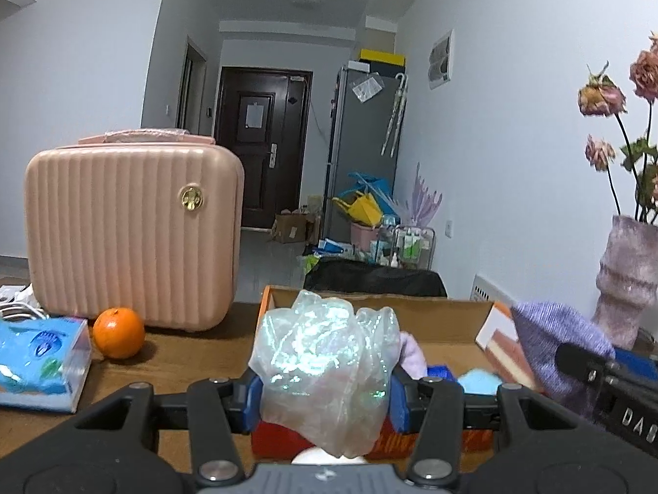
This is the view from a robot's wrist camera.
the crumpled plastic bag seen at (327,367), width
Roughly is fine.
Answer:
5 centimeters
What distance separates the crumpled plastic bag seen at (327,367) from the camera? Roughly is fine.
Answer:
11 centimeters
